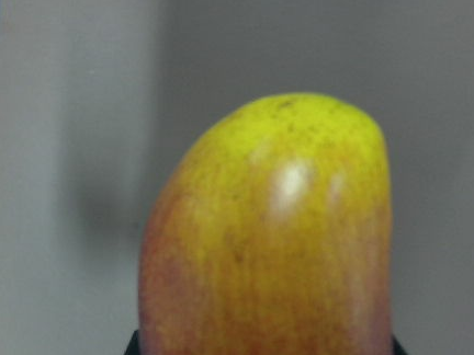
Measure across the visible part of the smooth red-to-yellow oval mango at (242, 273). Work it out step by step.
Actual size ≈ 6.2 cm
Endpoints: (140, 273), (387, 273)
Size in the image = 387 - 140 = 247 px
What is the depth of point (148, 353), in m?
0.128
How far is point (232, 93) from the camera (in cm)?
17.5
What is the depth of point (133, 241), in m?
0.187
